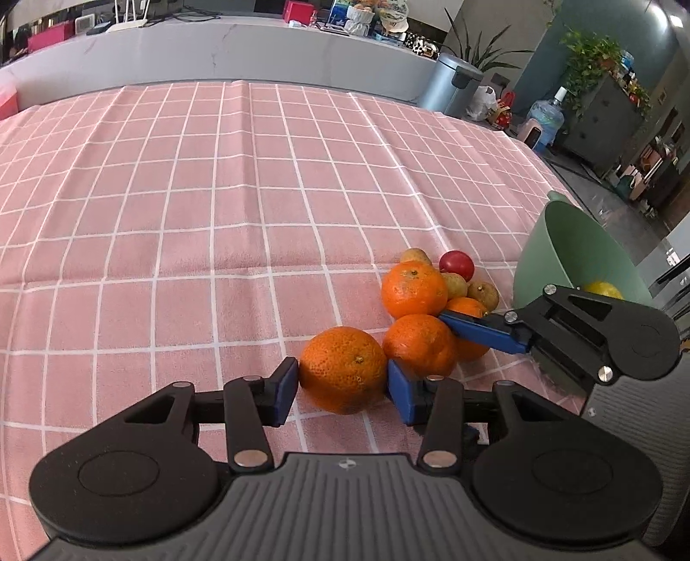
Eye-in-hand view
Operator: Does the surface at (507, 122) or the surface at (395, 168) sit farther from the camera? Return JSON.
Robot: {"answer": "surface at (507, 122)"}
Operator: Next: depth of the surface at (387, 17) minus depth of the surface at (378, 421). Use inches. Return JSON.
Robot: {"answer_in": 43.0}
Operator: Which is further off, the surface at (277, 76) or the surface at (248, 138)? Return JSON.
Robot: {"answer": "surface at (277, 76)"}
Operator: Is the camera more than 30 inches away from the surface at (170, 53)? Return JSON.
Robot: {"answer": true}
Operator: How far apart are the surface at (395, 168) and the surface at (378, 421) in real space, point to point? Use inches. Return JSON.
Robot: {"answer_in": 10.3}
